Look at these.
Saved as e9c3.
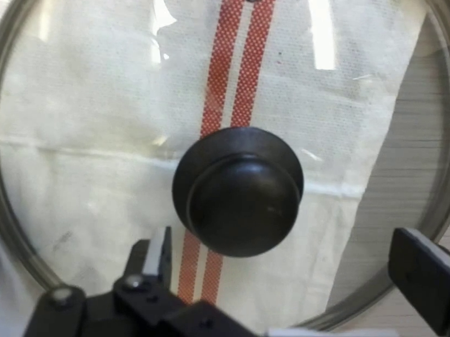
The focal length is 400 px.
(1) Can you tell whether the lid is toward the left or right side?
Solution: left
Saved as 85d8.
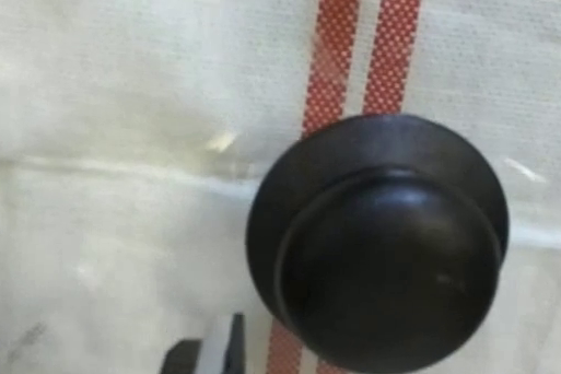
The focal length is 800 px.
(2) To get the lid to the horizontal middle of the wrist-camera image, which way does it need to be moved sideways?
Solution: right
